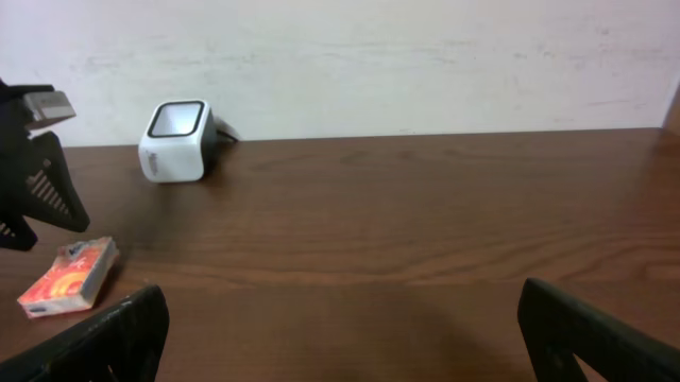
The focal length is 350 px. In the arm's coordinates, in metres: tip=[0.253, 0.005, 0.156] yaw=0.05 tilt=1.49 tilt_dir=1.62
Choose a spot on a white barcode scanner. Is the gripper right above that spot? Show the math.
White barcode scanner: at (177, 144)
Spot straight below the gripper: below the image
Offset right in the image ≈ -0.224 m
Offset up in the image ≈ 0.374 m
Image right, in the arm's axes = (cos(yaw), sin(yaw)) = (cos(0.05), sin(0.05)) = (0.999, 0.050)
Image up, in the arm's axes = (-sin(yaw), cos(yaw)) = (-0.050, 0.999)
Move = offset right * image right + offset up * image up = -0.224 * (0.999, 0.050) + 0.374 * (-0.050, 0.999) = (-0.242, 0.362) m
Target = tip + move = (0.253, 0.005) + (-0.242, 0.362) = (0.011, 0.367) m
Length of the move = sqrt((-0.242)^2 + 0.362^2) = 0.435 m
Lined up (within 0.02 m)? 0.435 >= 0.02, so no
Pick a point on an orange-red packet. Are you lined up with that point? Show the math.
Orange-red packet: at (65, 291)
Spot straight below the gripper: below the image
Offset right in the image ≈ -0.238 m
Offset up in the image ≈ 0.144 m
Image right, in the arm's axes = (cos(yaw), sin(yaw)) = (cos(0.05), sin(0.05)) = (0.999, 0.050)
Image up, in the arm's axes = (-sin(yaw), cos(yaw)) = (-0.050, 0.999)
Move = offset right * image right + offset up * image up = -0.238 * (0.999, 0.050) + 0.144 * (-0.050, 0.999) = (-0.245, 0.132) m
Target = tip + move = (0.253, 0.005) + (-0.245, 0.132) = (0.008, 0.137) m
Length of the move = sqrt((-0.245)^2 + 0.132^2) = 0.278 m
Lined up (within 0.02 m)? 0.278 >= 0.02, so no
